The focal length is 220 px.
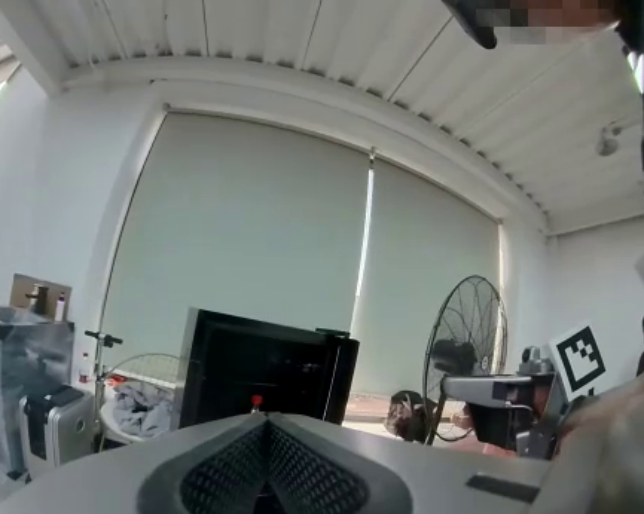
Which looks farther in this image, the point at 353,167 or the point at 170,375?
the point at 353,167

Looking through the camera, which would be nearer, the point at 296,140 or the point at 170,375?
the point at 170,375

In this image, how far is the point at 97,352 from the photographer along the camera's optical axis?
2.575ft

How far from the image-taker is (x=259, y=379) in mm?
549

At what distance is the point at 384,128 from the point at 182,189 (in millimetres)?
1729

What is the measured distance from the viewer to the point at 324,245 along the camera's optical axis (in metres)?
1.681

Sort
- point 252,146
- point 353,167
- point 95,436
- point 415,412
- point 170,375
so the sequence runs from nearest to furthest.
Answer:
point 95,436
point 170,375
point 415,412
point 252,146
point 353,167

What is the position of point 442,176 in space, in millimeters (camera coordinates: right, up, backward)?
(1187, 807, -2179)

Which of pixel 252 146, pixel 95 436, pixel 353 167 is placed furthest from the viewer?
pixel 353 167

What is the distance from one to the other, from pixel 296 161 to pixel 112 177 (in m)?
1.346

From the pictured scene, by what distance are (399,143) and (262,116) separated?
46.27 inches

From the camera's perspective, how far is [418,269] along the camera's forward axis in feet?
6.376

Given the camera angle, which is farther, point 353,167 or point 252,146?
point 353,167

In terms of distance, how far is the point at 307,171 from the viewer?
1.778m

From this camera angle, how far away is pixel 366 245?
1805 mm

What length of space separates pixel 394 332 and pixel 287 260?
1.013 m

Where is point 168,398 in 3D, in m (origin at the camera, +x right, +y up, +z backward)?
(-0.730, -0.689, -0.784)

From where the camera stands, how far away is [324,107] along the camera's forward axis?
177.2cm

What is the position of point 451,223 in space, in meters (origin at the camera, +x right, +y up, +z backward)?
(1.285, 0.356, -2.221)

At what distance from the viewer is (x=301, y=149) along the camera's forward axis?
181.3 centimetres

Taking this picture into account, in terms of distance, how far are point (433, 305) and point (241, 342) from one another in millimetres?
1842

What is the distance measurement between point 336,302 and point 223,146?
1475 mm

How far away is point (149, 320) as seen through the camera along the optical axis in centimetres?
114.3
